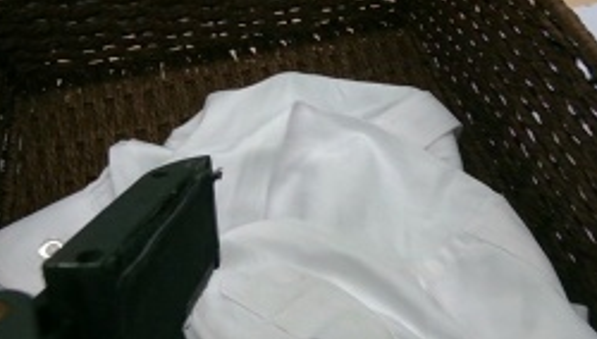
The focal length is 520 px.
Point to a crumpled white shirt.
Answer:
(371, 256)

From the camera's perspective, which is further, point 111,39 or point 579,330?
point 111,39

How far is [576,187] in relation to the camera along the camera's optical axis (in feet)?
0.650

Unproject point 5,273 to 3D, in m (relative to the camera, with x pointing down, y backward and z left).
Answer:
(0.044, -0.245, 0.124)

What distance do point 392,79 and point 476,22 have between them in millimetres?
76

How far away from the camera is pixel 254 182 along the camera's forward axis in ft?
0.782

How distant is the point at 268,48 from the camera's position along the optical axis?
33.5cm

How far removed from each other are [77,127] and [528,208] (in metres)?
0.247

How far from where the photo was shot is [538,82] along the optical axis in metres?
0.206

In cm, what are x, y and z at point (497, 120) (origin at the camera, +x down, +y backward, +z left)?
(-2.4, -24.9, -10.0)

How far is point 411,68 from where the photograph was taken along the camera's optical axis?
0.316 m

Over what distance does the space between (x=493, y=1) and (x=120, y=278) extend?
0.209m

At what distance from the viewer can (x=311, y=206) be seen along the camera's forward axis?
22.8 cm

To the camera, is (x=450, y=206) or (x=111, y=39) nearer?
(x=450, y=206)

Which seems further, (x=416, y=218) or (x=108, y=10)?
(x=108, y=10)

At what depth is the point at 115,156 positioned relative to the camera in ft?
0.841

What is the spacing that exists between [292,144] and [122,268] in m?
0.172

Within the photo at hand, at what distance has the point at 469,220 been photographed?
0.221m
